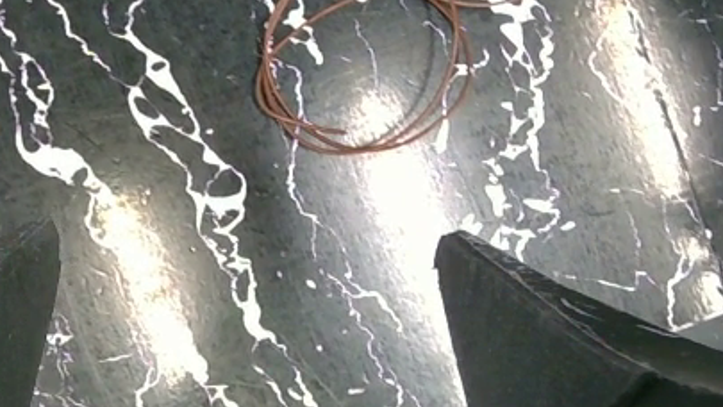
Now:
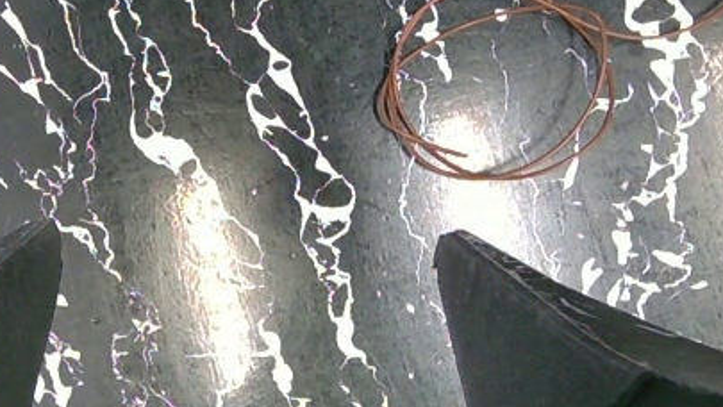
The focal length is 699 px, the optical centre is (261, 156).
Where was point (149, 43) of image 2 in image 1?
[26, 58]
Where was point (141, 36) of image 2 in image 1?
[18, 52]
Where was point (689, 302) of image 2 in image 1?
[561, 243]
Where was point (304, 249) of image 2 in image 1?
[202, 241]
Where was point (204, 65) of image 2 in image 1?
[83, 73]
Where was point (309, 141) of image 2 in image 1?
[195, 136]
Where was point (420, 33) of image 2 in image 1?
[287, 20]
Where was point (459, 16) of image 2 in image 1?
[323, 1]
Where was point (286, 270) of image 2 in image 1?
[188, 264]
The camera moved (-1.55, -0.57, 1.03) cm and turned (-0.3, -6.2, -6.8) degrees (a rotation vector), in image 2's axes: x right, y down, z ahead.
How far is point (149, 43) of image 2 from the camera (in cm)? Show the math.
In image 1: (26, 58)
Lens distortion: small
With the camera's turn undone = (26, 58) rotated by (0.3, 6.2, 6.8) degrees = (120, 35)
Shift in x = 120 − 149 = -29 px
Pixels from centre = 120 − 261 = -141 px
Depth = (focal length × move right − pixels from centre × move ahead) ÷ shift = (699 × (-1.55) − (-141) × 1.03) ÷ (-29) = (-1083.45 − (-145.23)) ÷ (-29) = -938.22 ÷ (-29) = 32.4 cm
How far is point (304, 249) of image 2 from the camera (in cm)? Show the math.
In image 1: (202, 241)
Lens distortion: small
With the camera's turn undone = (202, 241) rotated by (0.3, 6.2, 6.8) degrees = (268, 234)
Shift in x = 268 − 304 = -36 px
Pixels from centre = 268 − 261 = 7 px
Depth = (focal length × move right − pixels from centre × move ahead) ÷ shift = (699 × (-1.55) − 7 × 1.03) ÷ (-36) = (-1083.45 − 7.21) ÷ (-36) = -1090.66 ÷ (-36) = 30.3 cm
